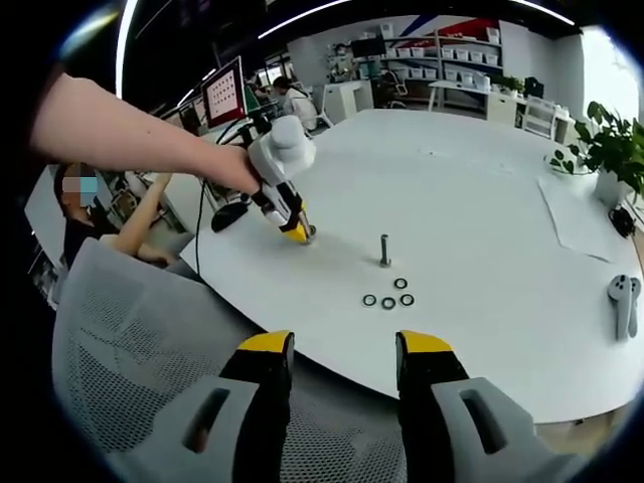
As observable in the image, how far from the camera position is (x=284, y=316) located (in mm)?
290

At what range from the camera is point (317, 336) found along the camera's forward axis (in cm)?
25.9

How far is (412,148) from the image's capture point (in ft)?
1.928

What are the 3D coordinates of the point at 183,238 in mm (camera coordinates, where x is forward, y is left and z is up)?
(958, 836, 7)

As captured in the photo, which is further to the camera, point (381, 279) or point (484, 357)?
point (381, 279)

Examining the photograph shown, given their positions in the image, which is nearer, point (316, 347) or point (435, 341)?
point (435, 341)

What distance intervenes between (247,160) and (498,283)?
0.402 metres

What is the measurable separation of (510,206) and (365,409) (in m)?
0.460

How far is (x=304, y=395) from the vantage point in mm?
205

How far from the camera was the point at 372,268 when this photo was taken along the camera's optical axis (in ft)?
1.041

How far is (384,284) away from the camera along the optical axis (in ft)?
0.961

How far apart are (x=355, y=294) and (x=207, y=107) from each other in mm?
1011

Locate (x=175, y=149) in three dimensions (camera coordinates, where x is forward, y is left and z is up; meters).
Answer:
(0.182, 0.189, 0.108)

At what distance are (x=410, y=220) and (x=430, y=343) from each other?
0.308 meters

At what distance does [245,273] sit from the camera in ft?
1.204

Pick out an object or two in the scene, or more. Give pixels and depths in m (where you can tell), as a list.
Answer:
- threaded stud (384,250): 0.294 m
- mesh chair (131,352)
- potted plant (604,151)

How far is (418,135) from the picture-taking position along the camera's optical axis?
664 mm
